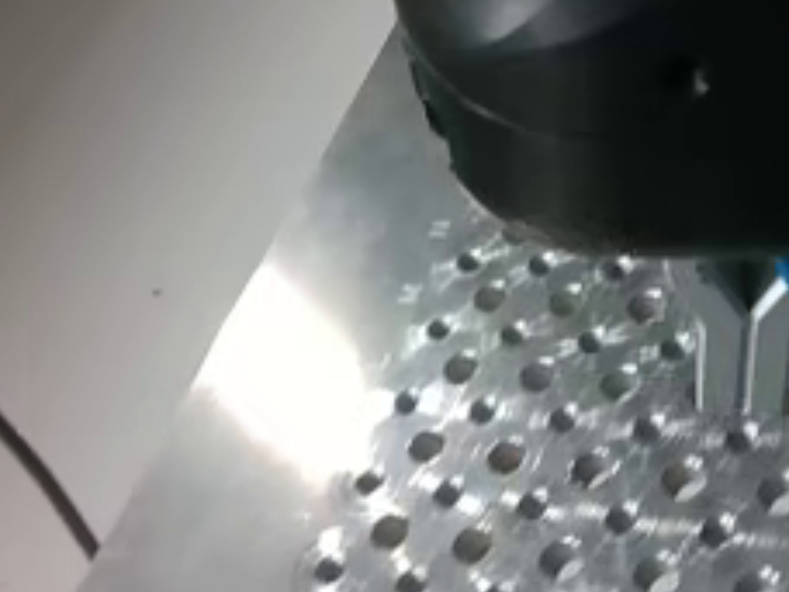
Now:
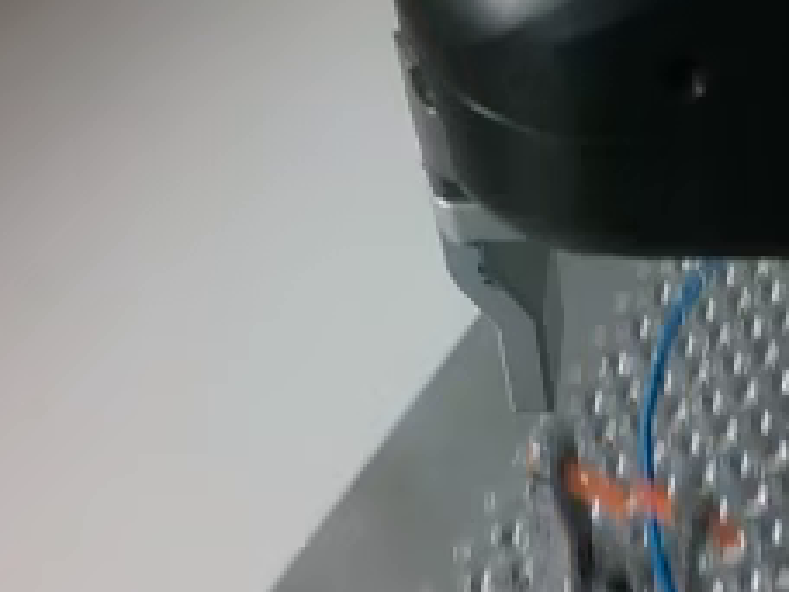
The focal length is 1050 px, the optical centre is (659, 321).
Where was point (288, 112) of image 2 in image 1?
out of view
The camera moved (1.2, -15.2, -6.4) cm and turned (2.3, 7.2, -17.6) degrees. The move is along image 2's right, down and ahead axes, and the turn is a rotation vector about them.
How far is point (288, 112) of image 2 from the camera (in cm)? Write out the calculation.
In image 1: out of view, so can't triangulate
Estimated depth ≈ 50.9 cm
